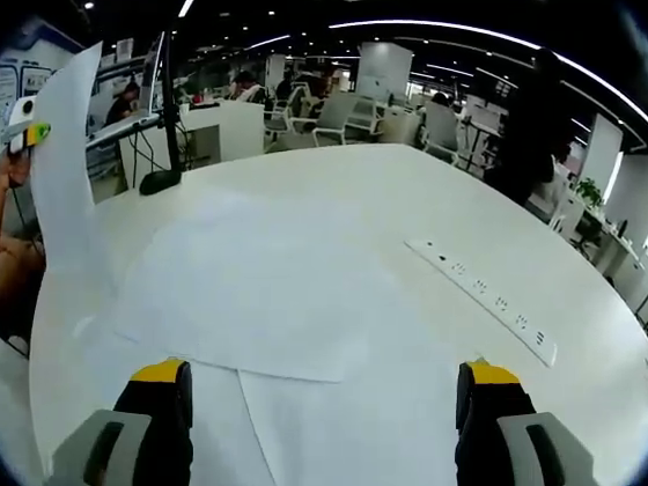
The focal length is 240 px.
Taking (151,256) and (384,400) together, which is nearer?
(384,400)

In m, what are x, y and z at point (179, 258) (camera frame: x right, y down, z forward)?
(-0.183, 0.018, 0.272)

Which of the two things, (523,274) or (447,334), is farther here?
(523,274)

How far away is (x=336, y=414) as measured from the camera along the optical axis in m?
0.15

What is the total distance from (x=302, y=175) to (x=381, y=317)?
1.200 feet

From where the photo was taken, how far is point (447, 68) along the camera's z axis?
3.86m

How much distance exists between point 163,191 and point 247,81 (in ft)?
10.70

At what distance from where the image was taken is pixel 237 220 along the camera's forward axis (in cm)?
34.9

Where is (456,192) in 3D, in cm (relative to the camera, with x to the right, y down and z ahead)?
(34.4, -13.5, 56.0)

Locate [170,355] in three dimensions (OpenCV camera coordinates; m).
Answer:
(-0.140, 0.100, 0.172)

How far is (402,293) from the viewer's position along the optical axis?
26.6cm

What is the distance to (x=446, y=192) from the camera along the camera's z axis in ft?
1.79

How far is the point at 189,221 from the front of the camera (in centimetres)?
33.6

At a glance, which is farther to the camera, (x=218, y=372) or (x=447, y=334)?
(x=447, y=334)

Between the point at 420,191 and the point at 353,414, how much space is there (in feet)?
1.59

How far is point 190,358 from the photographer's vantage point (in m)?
0.17

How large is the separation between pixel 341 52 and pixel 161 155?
5.05 metres

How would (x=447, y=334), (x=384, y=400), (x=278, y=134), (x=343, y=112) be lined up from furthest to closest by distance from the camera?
1. (x=278, y=134)
2. (x=343, y=112)
3. (x=447, y=334)
4. (x=384, y=400)

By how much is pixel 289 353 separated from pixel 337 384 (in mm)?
49

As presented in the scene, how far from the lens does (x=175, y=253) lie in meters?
0.28

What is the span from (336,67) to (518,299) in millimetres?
5772

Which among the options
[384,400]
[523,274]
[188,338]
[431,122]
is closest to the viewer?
[384,400]

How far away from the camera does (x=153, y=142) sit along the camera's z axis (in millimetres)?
1196
